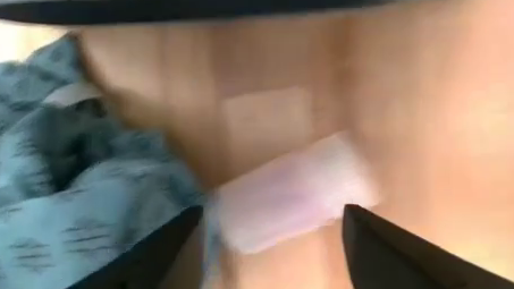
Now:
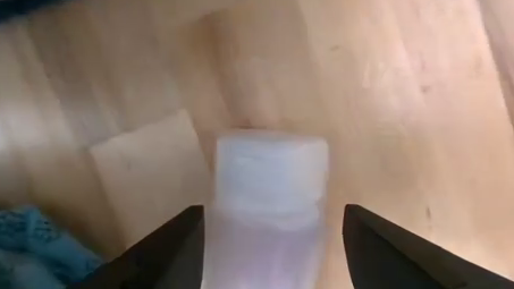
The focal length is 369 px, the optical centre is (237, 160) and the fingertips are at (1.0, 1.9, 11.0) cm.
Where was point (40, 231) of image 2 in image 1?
[159, 153]
